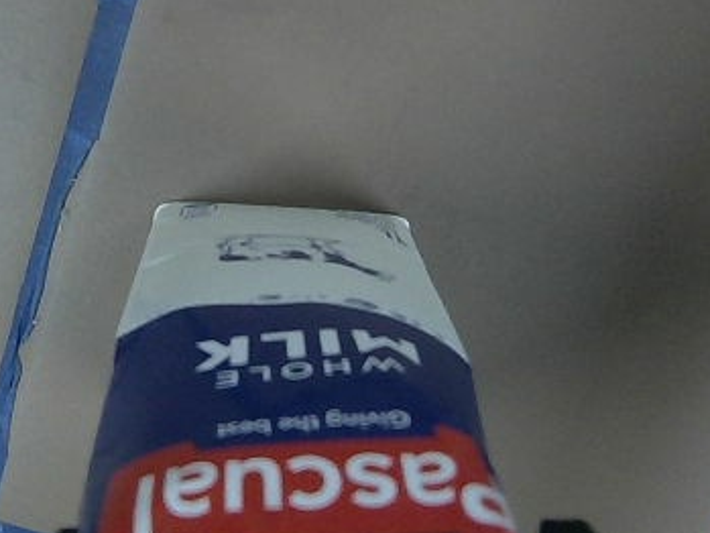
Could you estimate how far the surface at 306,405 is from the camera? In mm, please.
135 mm
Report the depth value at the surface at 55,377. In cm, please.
29.0 cm
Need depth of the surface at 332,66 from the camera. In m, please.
0.267 m
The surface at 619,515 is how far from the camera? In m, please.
0.323 m
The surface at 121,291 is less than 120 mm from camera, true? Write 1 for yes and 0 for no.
0
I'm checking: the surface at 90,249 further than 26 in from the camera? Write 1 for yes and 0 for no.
0
